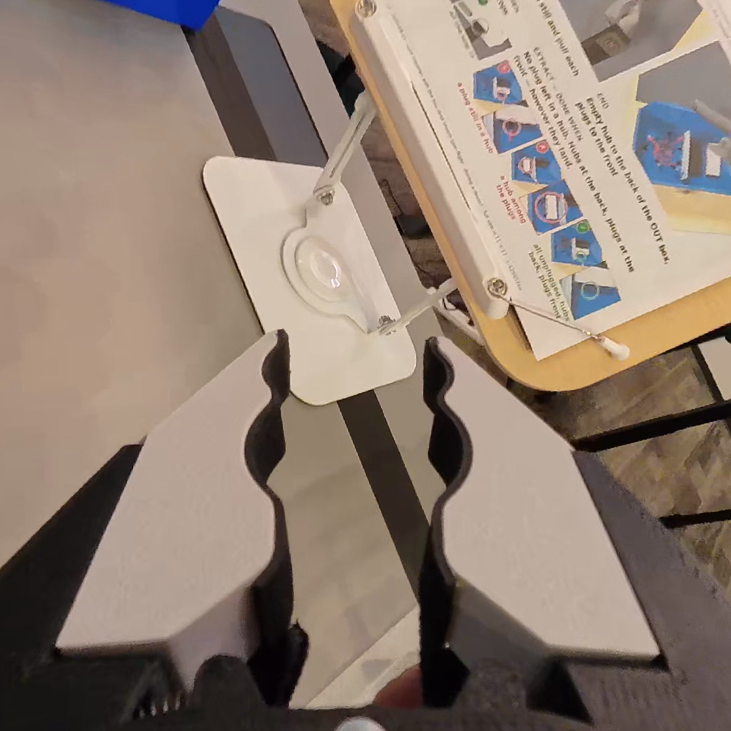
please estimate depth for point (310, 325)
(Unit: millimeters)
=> 447
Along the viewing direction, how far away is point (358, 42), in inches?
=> 13.6
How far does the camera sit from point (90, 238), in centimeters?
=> 35.0
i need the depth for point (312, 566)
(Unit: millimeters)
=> 366
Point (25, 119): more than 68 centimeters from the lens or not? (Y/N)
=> N
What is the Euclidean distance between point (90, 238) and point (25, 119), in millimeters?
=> 89
